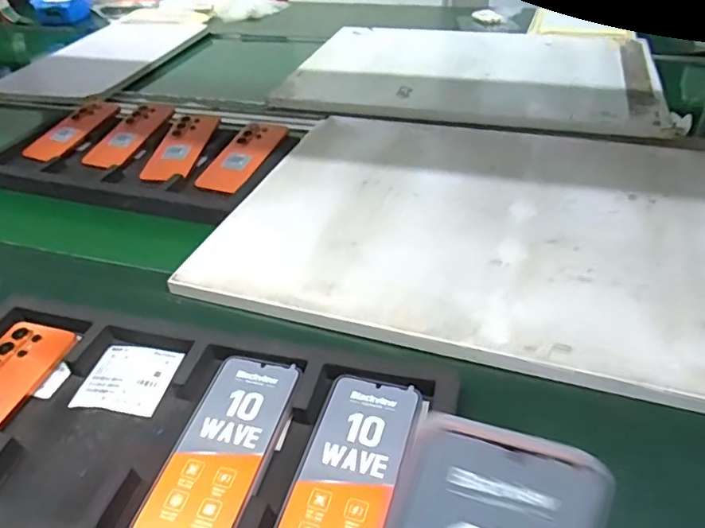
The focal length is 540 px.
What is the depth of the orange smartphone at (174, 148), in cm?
86.6
